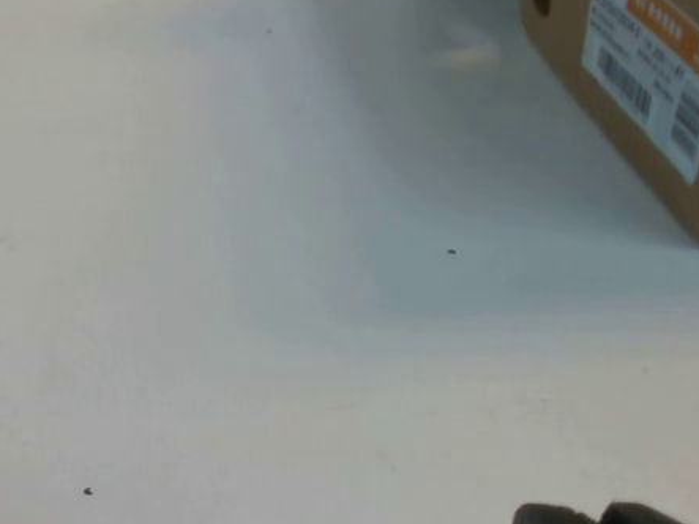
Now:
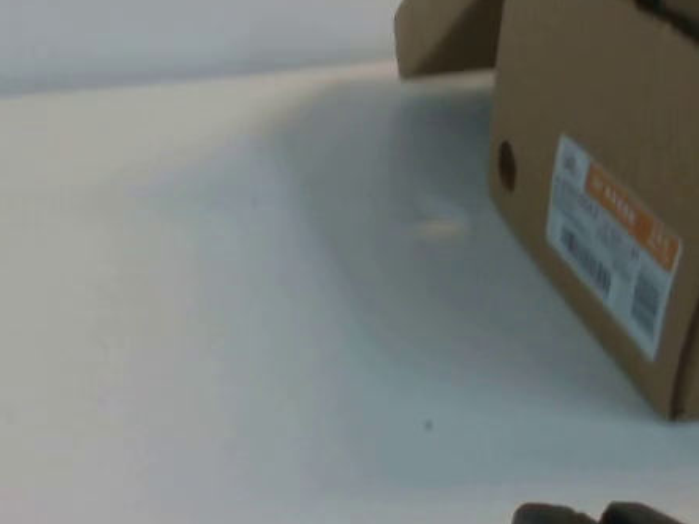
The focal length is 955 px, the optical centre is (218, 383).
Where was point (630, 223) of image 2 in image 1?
[676, 39]
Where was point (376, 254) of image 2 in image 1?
[400, 83]
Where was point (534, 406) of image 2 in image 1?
[564, 236]
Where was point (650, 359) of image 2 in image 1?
[690, 183]
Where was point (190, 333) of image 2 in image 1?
[205, 165]
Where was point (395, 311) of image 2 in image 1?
[420, 141]
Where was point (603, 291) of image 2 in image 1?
[642, 114]
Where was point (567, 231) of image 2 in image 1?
[605, 53]
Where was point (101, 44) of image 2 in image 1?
out of view
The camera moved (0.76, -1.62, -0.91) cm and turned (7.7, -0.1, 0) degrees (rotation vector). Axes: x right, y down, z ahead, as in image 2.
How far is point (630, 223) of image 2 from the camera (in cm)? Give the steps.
Match in image 1: (676, 39)
Lens distortion: small
Corrected for the turn = (676, 39) rotated by (-7.7, 0.1, 0) degrees = (661, 178)
Shift in y = 178 - 223 = -45 px
Pixels from centre = 178 - 383 = -205 px
Depth = (focal length × move down - pixels from centre × move ahead) / shift = (955 × (-1.62) - (-205) × (-0.91)) / (-45) = (-1547.1 - 186.55) / (-45) = -1733.65 / (-45) = 38.5 cm
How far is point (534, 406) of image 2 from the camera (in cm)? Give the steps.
Match in image 1: (564, 236)
Lens distortion: small
Corrected for the turn = (564, 236) rotated by (-7.7, 0.1, 0) degrees = (562, 365)
Shift in y = 365 - 406 = -41 px
Pixels from centre = 365 - 383 = -18 px
Depth = (focal length × move down - pixels from centre × move ahead) / shift = (955 × (-1.62) - (-18) × (-0.91)) / (-41) = (-1547.1 - 16.38) / (-41) = -1563.48 / (-41) = 38.1 cm
